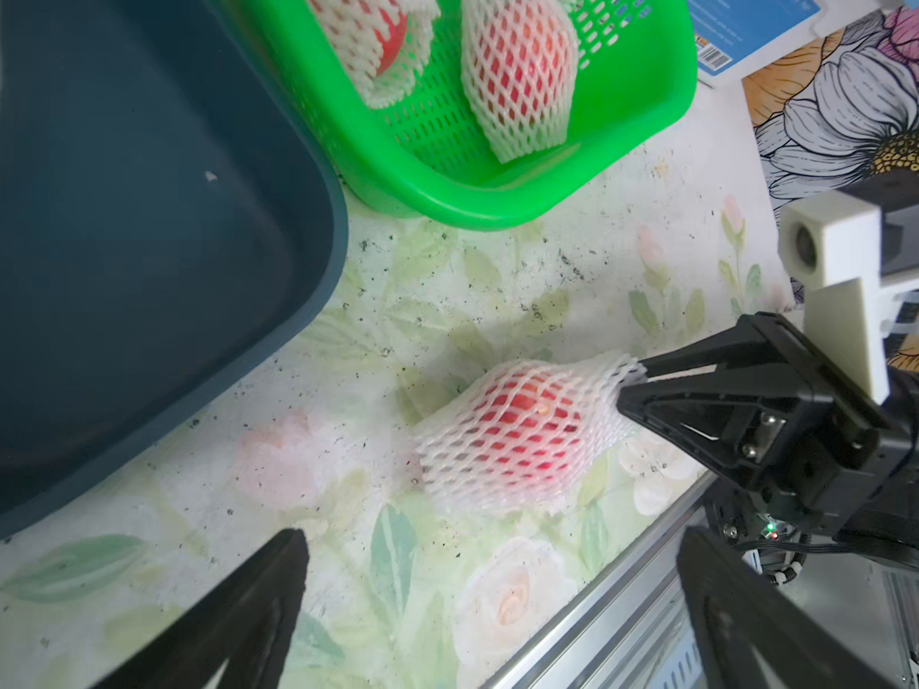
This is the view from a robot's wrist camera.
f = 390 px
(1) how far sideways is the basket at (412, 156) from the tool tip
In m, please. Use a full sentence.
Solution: Taken left-right from the claw, the basket at (412, 156) is located 0.030 meters to the left.
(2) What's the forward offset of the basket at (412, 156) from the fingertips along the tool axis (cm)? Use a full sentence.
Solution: The forward offset of the basket at (412, 156) from the gripper's fingertips along the approach axis is 8.4 centimeters.
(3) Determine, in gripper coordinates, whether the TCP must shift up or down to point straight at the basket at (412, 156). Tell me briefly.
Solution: Shift up.
